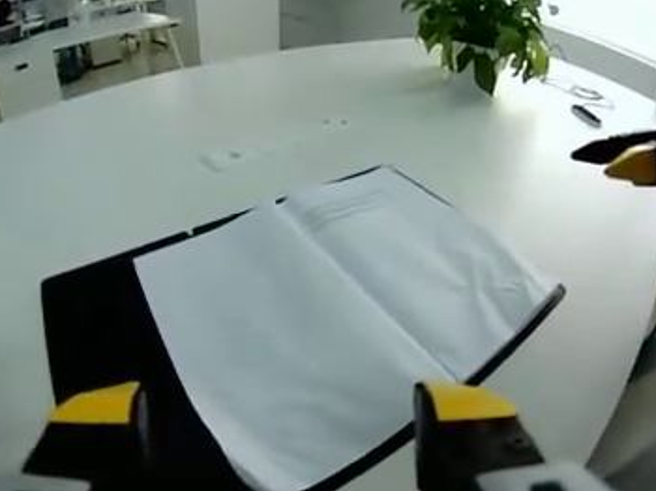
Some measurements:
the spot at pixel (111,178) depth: 52.1 cm
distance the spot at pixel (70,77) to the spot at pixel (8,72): 235.5 cm
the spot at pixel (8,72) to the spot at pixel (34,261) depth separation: 109.6 cm
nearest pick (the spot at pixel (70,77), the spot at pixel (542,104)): the spot at pixel (542,104)
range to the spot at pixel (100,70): 370.3 cm
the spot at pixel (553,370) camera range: 31.6 cm
